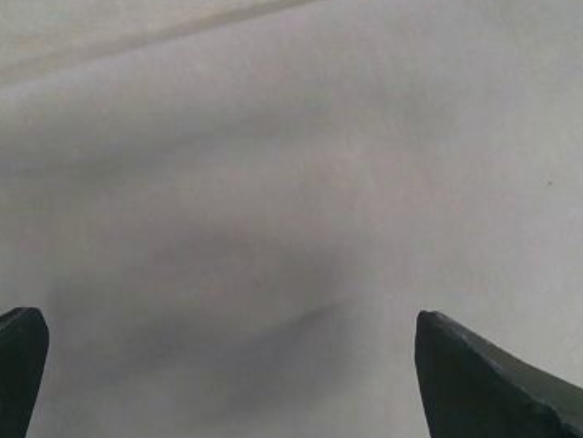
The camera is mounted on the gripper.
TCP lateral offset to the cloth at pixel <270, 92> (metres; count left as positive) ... -0.01
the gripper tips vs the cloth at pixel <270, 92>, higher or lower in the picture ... lower
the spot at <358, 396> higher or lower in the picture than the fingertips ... lower
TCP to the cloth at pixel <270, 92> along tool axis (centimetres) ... 6
